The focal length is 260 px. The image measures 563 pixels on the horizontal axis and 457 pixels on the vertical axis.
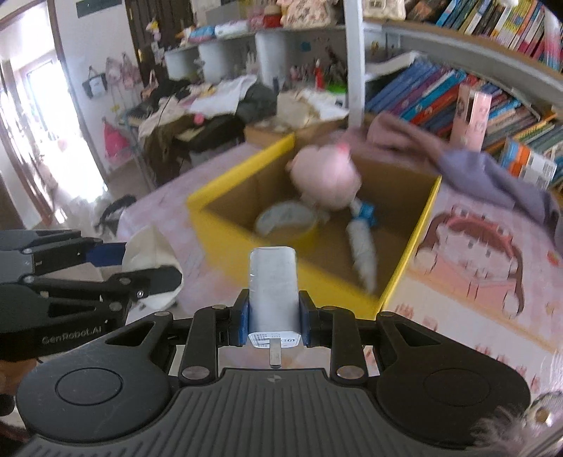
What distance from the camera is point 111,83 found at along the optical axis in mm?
1808

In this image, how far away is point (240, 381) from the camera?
0.175 feet

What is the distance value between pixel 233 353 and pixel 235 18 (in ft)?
4.303

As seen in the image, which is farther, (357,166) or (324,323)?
(357,166)

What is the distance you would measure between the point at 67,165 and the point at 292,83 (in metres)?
2.670

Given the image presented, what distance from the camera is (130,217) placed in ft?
1.598

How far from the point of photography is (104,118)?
6.402ft

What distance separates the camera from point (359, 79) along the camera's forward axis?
0.551 metres

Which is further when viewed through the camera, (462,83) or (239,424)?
(462,83)

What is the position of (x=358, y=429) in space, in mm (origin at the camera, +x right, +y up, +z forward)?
(16, -37, 37)

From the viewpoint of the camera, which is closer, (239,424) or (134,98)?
(239,424)

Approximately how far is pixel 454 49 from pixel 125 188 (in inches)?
97.66

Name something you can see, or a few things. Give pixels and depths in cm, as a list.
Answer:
- tape roll (285, 220): 40.3 cm
- pink plush toy (326, 176): 31.0 cm
- soft white pack (150, 243): 15.9 cm
- blue label (367, 214): 34.9 cm
- white charger plug (273, 281): 12.4 cm
- tablecloth (472, 246): 33.5 cm

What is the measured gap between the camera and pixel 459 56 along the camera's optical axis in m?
0.475

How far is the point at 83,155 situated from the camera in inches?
81.05

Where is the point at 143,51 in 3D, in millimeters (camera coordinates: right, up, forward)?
(-1184, 1663, 1746)

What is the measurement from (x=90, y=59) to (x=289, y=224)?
2579 millimetres

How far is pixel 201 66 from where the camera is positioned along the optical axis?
3.444ft
